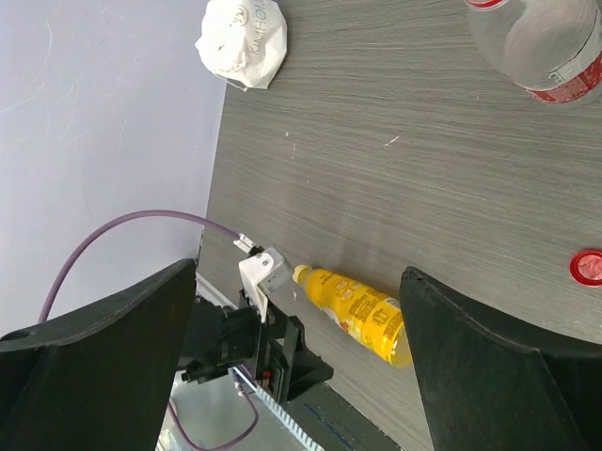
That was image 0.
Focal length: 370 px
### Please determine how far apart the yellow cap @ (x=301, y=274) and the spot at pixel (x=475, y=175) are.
I'd say 27.6cm.

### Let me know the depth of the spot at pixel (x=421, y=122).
44.6cm or so.

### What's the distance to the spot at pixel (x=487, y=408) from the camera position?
The depth is 7.7cm.

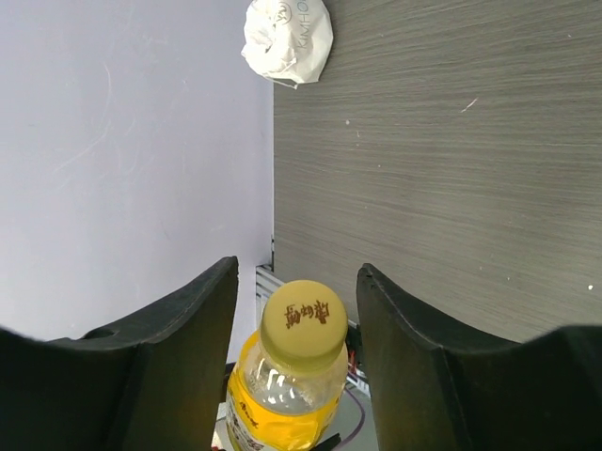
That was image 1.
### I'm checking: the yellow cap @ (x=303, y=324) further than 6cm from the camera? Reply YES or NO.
YES

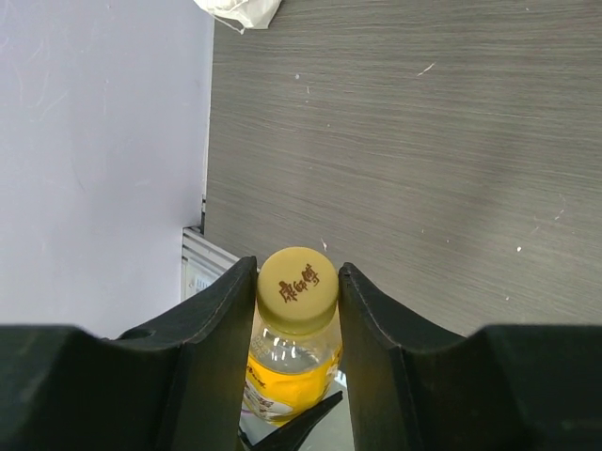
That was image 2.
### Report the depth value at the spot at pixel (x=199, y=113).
It's about 79.4cm away.

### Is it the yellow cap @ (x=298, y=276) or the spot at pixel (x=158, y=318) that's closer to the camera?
That would be the spot at pixel (x=158, y=318).

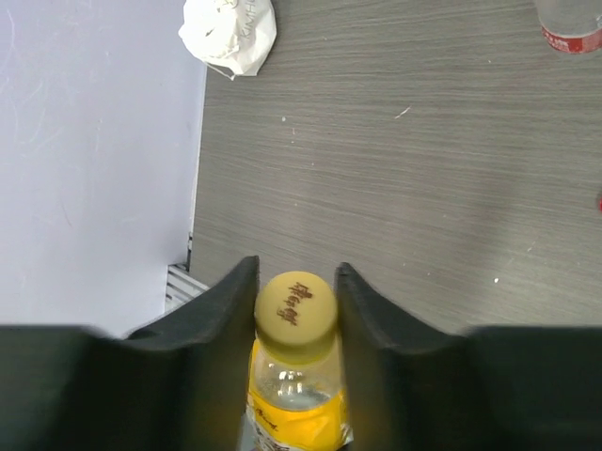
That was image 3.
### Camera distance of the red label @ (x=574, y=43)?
It's roughly 31.0cm from the lens.

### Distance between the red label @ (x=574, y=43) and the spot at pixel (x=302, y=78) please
Roughly 36.4cm in a straight line.

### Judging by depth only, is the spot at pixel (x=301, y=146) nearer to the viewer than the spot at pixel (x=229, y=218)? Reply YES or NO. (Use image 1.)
YES

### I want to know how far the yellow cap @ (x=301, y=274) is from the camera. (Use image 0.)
It's about 55.4cm away.

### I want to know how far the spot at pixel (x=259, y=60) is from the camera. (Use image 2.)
Around 62.0cm.

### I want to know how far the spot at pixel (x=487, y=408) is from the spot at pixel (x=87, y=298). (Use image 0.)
roughly 87.7cm

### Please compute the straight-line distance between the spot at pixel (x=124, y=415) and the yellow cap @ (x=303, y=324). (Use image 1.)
About 9.0cm apart.

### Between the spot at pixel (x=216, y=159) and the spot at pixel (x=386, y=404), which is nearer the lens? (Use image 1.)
It's the spot at pixel (x=386, y=404).

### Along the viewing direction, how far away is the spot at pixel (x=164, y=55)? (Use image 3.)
72.2cm.

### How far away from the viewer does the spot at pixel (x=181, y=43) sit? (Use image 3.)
74.2cm.

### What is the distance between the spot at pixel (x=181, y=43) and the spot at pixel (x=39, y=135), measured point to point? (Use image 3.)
Best guess: 32.3cm.

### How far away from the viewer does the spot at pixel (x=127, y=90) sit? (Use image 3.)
It's roughly 68.5cm from the lens.

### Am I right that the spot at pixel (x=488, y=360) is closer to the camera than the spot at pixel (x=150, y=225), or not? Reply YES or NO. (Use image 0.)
YES

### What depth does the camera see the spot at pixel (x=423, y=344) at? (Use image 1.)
That's 7.0cm.

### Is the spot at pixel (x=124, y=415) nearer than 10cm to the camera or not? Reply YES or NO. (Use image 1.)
YES

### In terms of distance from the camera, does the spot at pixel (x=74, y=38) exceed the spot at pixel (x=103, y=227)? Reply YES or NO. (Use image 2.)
NO

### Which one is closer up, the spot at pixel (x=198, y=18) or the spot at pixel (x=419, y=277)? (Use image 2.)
The closer one is the spot at pixel (x=419, y=277).

